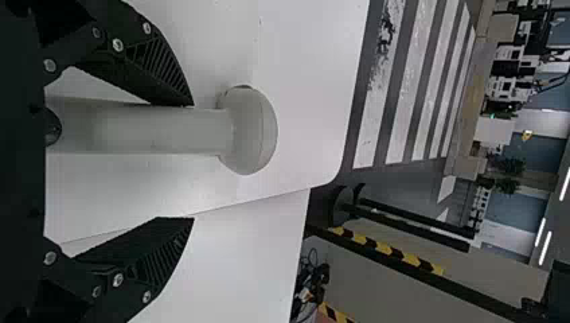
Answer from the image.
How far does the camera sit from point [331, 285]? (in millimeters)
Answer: Approximately 2258 mm.
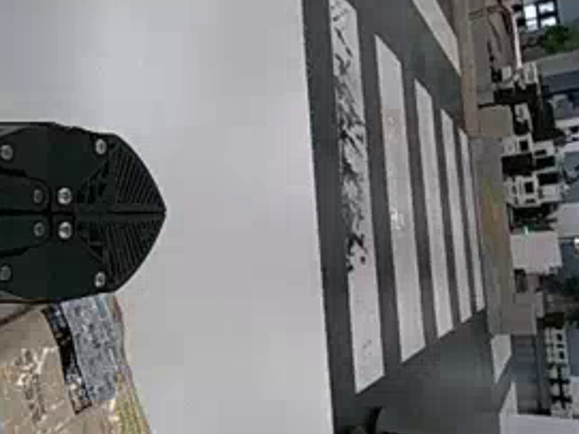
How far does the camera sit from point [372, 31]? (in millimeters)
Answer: Approximately 3169 mm.
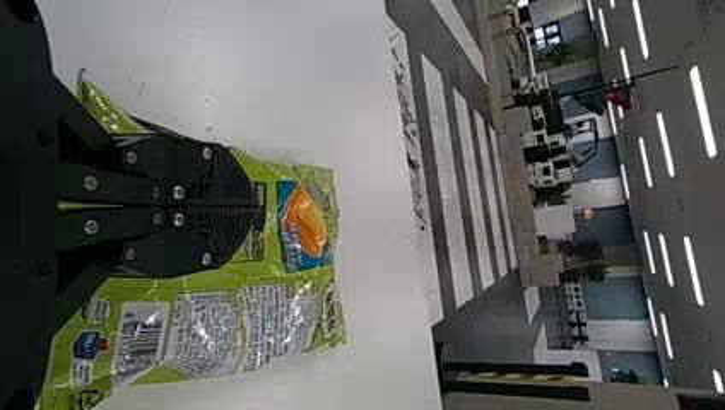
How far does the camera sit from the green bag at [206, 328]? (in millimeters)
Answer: Approximately 204 mm.
